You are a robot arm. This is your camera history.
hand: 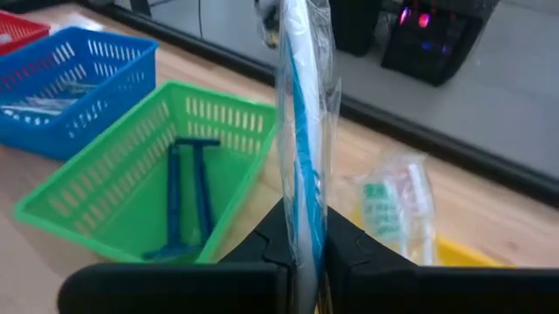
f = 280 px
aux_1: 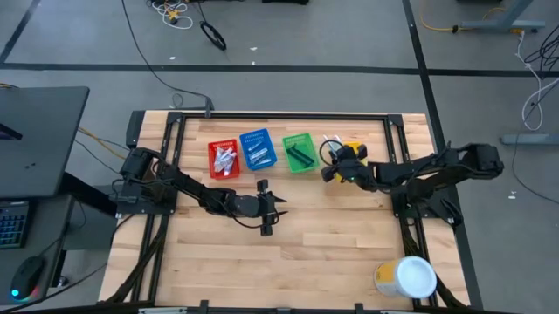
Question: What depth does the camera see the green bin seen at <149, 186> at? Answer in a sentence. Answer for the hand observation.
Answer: From where the picture was taken, the green bin seen at <149, 186> is about 237 mm away.

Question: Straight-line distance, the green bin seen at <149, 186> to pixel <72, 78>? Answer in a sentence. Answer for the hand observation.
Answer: Measured point to point, the green bin seen at <149, 186> and pixel <72, 78> are 190 mm apart.

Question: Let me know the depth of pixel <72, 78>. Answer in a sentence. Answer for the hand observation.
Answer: Measured from the camera, pixel <72, 78> is 320 mm away.

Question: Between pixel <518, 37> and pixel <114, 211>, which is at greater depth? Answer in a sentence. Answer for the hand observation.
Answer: For pixel <518, 37> versus pixel <114, 211>, the deeper object is pixel <518, 37>.

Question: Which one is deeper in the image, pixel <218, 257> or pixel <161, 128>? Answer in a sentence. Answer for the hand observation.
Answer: Looking at pixel <161, 128> and pixel <218, 257>, the one further back is pixel <161, 128>.

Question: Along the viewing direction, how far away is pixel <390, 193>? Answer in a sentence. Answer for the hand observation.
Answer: From where the picture was taken, pixel <390, 193> is about 146 mm away.

